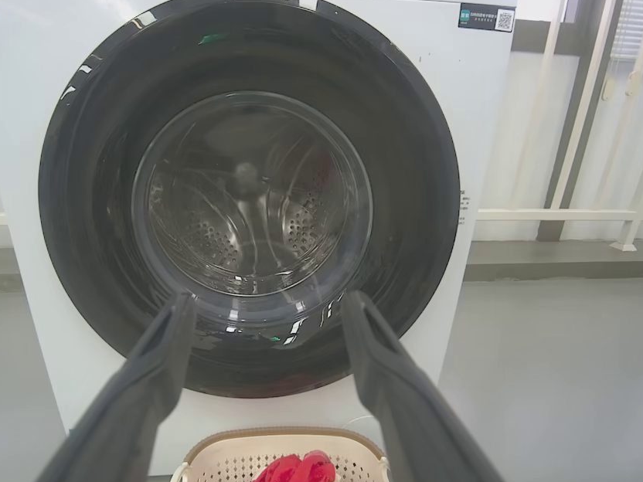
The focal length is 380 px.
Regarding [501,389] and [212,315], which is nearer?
[212,315]

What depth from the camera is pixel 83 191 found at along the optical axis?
38.1cm

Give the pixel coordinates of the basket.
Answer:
[276, 450]

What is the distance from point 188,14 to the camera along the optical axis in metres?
0.337

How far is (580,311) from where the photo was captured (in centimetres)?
125.4

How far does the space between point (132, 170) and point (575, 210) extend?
1.730 metres

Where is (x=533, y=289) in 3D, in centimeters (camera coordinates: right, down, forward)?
(72.6, 16.8, 142.2)

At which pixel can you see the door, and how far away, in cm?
(248, 197), 48.8 cm

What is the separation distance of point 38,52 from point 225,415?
0.523 m

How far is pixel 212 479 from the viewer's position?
20.66 inches

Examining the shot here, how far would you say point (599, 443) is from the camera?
0.765 metres

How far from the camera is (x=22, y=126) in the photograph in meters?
0.368

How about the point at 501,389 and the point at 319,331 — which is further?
the point at 501,389

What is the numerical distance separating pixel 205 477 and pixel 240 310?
9.47 inches

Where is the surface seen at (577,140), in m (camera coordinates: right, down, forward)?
(0.938, -0.370, 1.522)

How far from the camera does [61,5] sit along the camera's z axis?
0.338 meters

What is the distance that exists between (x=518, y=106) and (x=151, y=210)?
144.3 centimetres

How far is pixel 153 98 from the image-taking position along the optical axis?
37.1 centimetres

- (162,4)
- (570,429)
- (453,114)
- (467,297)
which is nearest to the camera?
(162,4)
